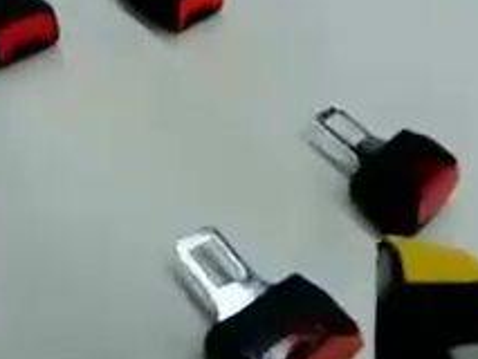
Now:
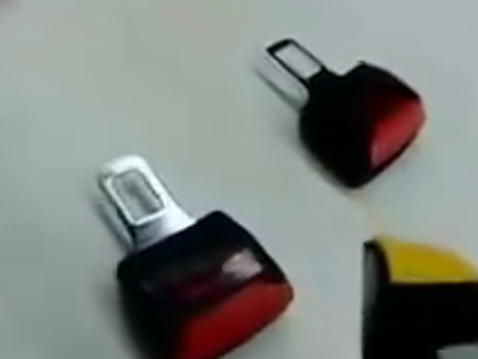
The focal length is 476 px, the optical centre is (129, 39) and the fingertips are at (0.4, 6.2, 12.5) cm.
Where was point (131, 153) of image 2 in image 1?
[205, 227]
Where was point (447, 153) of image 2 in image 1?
out of view
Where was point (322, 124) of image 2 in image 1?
[371, 189]
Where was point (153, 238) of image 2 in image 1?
[237, 303]
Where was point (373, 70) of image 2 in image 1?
[415, 136]
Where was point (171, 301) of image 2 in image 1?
[258, 358]
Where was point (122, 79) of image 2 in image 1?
[181, 148]
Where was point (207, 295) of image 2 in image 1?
[290, 350]
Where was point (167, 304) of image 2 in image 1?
out of view
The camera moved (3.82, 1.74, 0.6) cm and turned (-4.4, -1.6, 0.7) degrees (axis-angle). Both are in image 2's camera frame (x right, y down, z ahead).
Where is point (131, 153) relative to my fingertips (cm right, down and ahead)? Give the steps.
Match in image 1: (205, 227)
Lens distortion: noticeable, but triangulation still works here
Corrected for the turn = (205, 227) rotated by (4.4, 1.6, -0.7) degrees = (219, 186)
Shift in x = 219 - 131 = 88 px
Pixels from centre = 219 - 129 = 90 px
Depth = (focal length * move right - pixels from centre * move ahead) / shift = (476 * 3.82 - 90 * 0.6) / 88 = (1818.32 - 54) / 88 = 1764.32 / 88 = 20.0 cm
Right of the camera = (x - centre x) * depth / focal length = (131 - 129) * 20.0 / 476 = 0.1 cm
Down from the camera = (y - centre y) * depth / focal length = (153 - 39) * 20.0 / 476 = 4.8 cm
From the fingertips = (right, down, depth) - fingertips = (0.1, 4.8, 20.0) - (0.4, 6.2, 12.5) = (-0.3, -1.4, 7.5) cm
Is that point where the fingertips would close? no
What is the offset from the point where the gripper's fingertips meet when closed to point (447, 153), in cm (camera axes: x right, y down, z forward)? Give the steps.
Match in image 1: out of view, so can't triangulate
Depth by eye ≈ 19.5 cm
Right of the camera ≈ 16.0 cm
Down from the camera ≈ 5.7 cm
From the fingertips = (right, down, depth) - fingertips = (16.0, 5.7, 19.5) - (0.4, 6.2, 12.5) = (15.6, -0.5, 7.0) cm
Is that point where the fingertips would close? no
